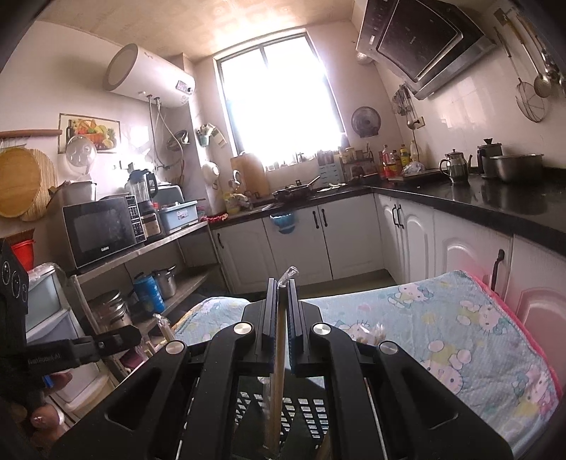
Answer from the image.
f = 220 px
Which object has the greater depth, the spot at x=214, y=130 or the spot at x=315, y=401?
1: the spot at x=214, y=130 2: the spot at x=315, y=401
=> 1
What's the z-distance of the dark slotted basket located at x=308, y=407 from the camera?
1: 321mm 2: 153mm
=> 2
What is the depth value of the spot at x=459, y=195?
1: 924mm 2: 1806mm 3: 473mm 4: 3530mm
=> 3
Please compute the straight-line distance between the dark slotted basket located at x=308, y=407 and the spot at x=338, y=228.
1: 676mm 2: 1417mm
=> 2
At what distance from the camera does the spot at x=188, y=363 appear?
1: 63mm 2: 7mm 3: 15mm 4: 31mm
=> 1
